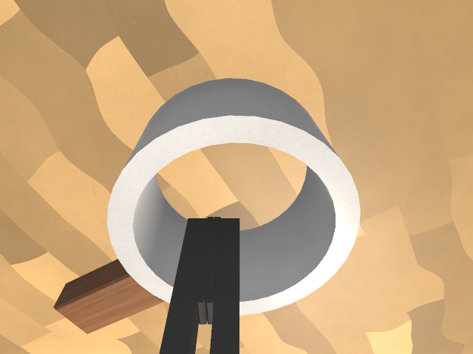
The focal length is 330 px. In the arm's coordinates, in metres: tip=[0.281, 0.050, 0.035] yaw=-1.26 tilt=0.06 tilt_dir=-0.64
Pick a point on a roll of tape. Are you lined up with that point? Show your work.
Roll of tape: pixel (266, 249)
Where the gripper would land: (216, 169)
Gap right in the image: about 0.024 m
Gap up in the image: about -0.036 m
Image right, in the arm's axes = (cos(yaw), sin(yaw)) = (cos(-1.26), sin(-1.26)) = (0.306, -0.952)
Image up, in the arm's axes = (-sin(yaw), cos(yaw)) = (0.952, 0.306)
Move = gap right * image right + gap up * image up = 0.024 * (0.306, -0.952) + (-0.036) * (0.952, 0.306) = (-0.027, -0.034) m
Target = tip + move = (0.281, 0.050) + (-0.027, -0.034) = (0.254, 0.016) m
Distance to move = sqrt((-0.027)^2 + (-0.034)^2) = 0.043 m
Lined up (within 0.02 m)? 0.043 >= 0.02, so no
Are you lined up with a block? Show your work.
Block: pixel (103, 298)
Where the gripper would land: (216, 169)
Gap right in the image: about -0.063 m
Gap up in the image: about -0.067 m
Image right, in the arm's axes = (cos(yaw), sin(yaw)) = (cos(-1.26), sin(-1.26)) = (0.306, -0.952)
Image up, in the arm's axes = (-sin(yaw), cos(yaw)) = (0.952, 0.306)
Move = gap right * image right + gap up * image up = -0.063 * (0.306, -0.952) + (-0.067) * (0.952, 0.306) = (-0.083, 0.039) m
Target = tip + move = (0.281, 0.050) + (-0.083, 0.039) = (0.198, 0.089) m
Distance to move = sqrt((-0.083)^2 + 0.039^2) = 0.092 m
Lined up (within 0.02 m)? 0.092 >= 0.02, so no
